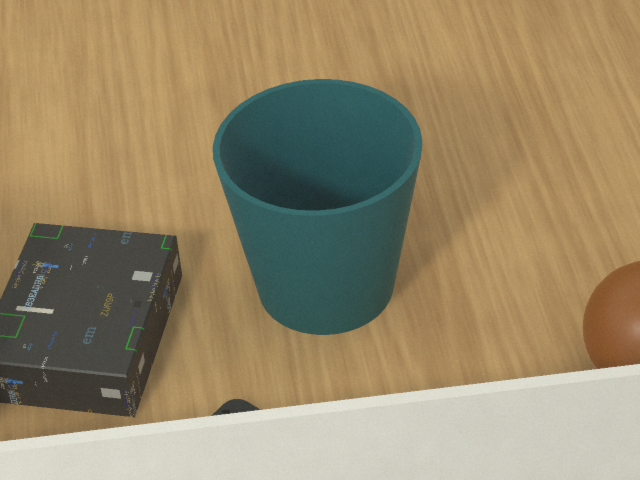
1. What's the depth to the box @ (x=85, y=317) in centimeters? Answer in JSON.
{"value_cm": 69.8}
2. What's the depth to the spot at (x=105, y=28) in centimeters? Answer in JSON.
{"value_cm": 89.3}
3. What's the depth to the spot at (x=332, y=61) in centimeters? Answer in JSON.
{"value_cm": 86.3}
